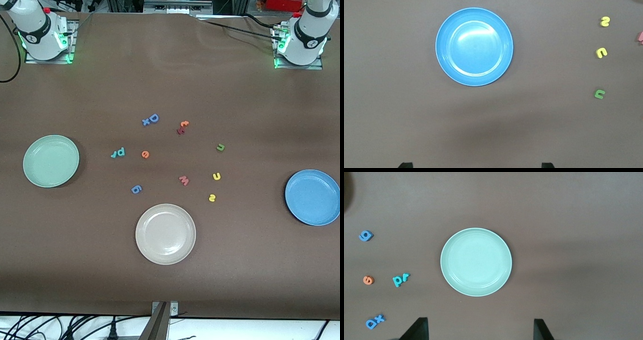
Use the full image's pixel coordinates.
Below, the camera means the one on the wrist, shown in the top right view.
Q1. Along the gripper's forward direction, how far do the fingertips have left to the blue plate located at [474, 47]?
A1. About 41.5 cm along the axis.

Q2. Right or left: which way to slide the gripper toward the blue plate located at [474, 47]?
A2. The answer is left.

